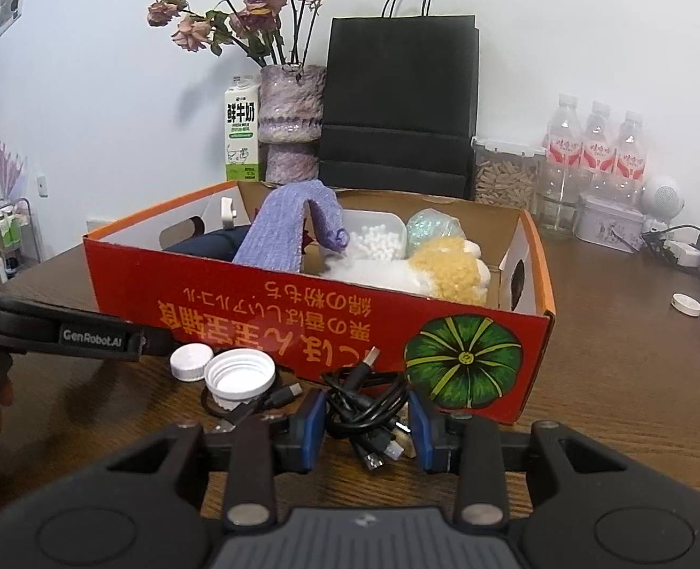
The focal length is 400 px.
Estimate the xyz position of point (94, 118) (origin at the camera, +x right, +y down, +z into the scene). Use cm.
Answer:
(-81.5, -53.5, 99.8)

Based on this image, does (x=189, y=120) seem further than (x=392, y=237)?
Yes

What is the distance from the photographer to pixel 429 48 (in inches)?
20.77

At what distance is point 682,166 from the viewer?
1.648 feet

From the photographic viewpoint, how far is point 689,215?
20.72 inches

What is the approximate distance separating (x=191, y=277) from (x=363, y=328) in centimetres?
10.8

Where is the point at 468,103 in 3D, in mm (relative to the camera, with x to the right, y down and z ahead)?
(174, -272, 532)

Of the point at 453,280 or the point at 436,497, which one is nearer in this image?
the point at 436,497

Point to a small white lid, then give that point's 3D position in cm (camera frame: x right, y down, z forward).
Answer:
(686,304), at (36.6, 1.7, 31.9)

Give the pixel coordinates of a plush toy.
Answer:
(452,266)

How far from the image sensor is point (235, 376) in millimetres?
210

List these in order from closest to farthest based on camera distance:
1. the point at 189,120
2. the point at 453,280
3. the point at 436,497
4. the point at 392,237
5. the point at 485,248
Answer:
the point at 436,497 → the point at 453,280 → the point at 392,237 → the point at 485,248 → the point at 189,120

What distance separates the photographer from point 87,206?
1160 mm

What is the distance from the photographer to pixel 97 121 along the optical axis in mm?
998

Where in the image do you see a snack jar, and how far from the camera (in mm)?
(506,180), 563 mm

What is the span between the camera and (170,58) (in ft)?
2.697

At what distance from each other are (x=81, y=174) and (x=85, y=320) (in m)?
1.317

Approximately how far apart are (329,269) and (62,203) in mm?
1487

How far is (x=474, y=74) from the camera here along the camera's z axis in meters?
0.519

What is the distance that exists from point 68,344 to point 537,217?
611 millimetres
